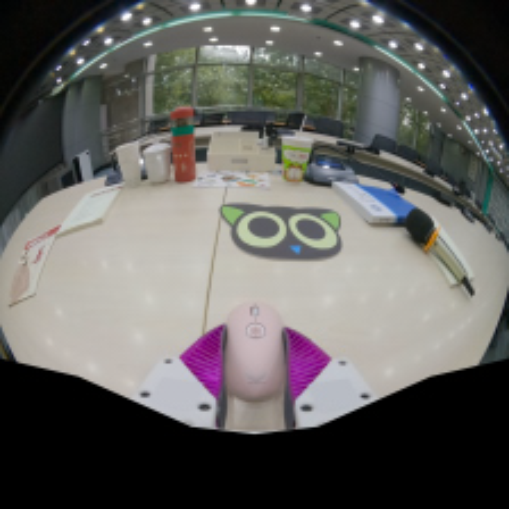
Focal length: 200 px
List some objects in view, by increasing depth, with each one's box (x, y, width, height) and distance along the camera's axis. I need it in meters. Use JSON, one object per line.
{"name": "cat face mouse pad", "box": [220, 202, 121, 57], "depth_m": 0.342}
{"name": "red bottle", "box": [170, 107, 25, 75], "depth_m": 0.400}
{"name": "blue and white box", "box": [332, 182, 82, 43], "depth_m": 0.434}
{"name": "white cup", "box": [116, 141, 25, 45], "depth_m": 0.438}
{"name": "white cup", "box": [143, 143, 27, 41], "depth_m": 0.452}
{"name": "green paper cup", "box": [282, 136, 32, 46], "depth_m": 0.457}
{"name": "white paper", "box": [193, 170, 77, 19], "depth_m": 0.543}
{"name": "gray electronic device", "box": [304, 145, 55, 41], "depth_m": 0.575}
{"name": "white storage box", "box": [207, 132, 68, 41], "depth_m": 0.598}

